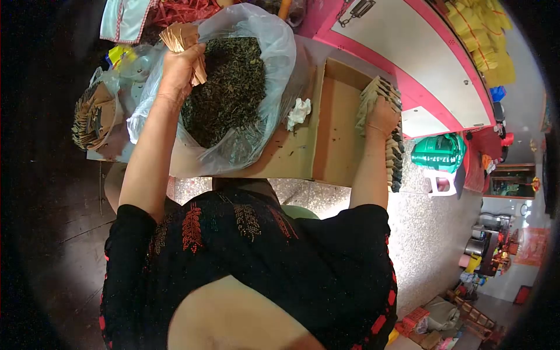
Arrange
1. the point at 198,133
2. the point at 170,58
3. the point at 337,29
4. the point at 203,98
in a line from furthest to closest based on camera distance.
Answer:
the point at 337,29
the point at 198,133
the point at 203,98
the point at 170,58

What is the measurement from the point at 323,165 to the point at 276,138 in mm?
142

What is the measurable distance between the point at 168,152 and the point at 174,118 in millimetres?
55

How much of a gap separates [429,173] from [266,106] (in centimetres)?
182.5

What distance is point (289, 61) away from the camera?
30.8cm

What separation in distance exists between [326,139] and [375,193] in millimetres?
203

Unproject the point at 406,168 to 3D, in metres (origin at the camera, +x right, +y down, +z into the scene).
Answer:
(1.087, -0.043, 1.339)

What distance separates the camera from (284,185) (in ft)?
3.278

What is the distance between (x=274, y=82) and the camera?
34.0 cm

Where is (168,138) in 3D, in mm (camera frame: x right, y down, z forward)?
(-182, -54, 232)

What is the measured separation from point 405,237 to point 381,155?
4.856 feet

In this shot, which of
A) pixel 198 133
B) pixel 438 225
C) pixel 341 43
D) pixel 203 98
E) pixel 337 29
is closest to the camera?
pixel 203 98

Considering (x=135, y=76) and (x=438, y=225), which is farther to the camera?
(x=438, y=225)

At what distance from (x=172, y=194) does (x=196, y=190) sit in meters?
0.148

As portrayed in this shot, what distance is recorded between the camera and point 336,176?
0.473 meters

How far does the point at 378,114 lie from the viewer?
14.59 inches

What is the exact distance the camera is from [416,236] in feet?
4.602

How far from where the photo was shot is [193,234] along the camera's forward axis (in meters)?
0.197

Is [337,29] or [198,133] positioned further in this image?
[337,29]

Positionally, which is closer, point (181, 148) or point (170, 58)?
point (170, 58)

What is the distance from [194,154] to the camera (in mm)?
322

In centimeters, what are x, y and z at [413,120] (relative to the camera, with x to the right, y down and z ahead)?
(83.7, -34.6, 91.1)

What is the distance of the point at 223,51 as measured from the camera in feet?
0.971
